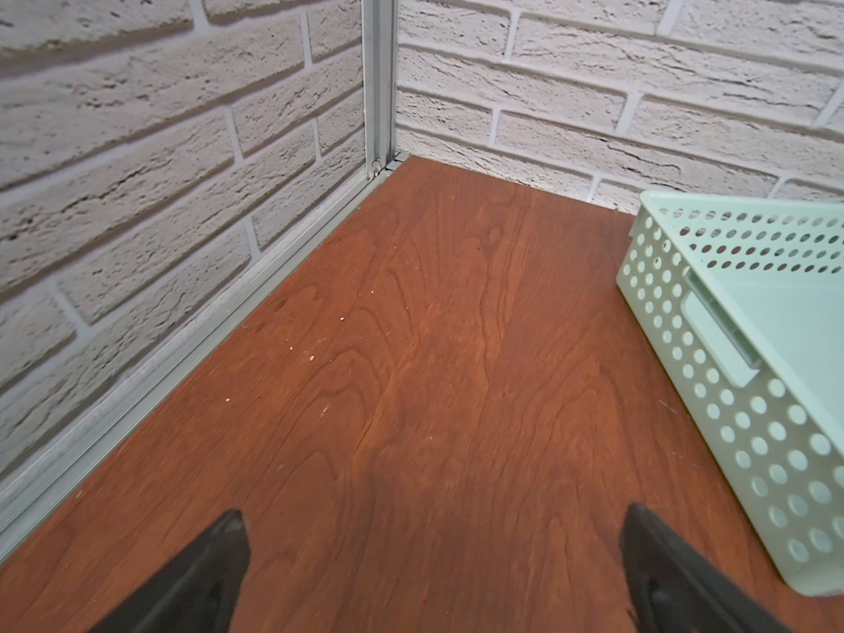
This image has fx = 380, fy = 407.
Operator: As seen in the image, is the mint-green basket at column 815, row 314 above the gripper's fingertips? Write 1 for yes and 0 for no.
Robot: 1
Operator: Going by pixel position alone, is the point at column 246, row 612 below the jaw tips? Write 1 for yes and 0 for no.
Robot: 1
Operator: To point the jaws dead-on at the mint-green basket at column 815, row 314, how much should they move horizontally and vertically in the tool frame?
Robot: right by 34.1 cm, down by 7.9 cm
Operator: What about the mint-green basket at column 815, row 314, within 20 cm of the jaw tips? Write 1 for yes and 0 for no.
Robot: 0
